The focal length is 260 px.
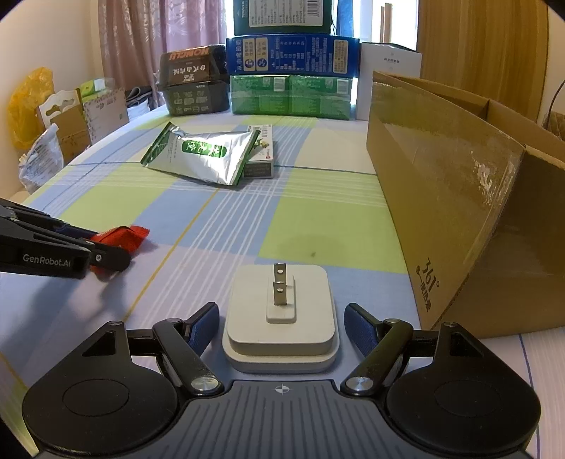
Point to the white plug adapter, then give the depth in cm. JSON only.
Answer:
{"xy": [280, 317], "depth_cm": 11.7}

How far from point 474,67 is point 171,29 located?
5.277ft

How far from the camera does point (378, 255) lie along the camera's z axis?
8.32 inches

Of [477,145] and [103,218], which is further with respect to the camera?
[103,218]

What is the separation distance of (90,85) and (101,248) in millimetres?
1544

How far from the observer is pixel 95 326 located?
15.5 cm

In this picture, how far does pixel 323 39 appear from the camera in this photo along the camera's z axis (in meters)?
0.40

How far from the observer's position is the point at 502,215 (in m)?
0.08

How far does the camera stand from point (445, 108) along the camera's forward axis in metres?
0.12

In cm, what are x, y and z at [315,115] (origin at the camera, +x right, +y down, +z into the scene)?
(7.4, -27.7, 51.6)

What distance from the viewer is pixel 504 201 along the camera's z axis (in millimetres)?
76

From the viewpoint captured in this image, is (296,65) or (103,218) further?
(296,65)

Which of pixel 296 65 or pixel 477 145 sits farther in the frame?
pixel 296 65

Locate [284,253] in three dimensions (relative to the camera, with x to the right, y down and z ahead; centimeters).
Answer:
(0.2, 0.7, 21.5)

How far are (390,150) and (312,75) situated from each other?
13.25 inches

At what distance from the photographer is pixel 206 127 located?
0.48 metres

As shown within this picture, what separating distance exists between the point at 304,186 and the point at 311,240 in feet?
0.31

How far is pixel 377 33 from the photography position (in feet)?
2.68
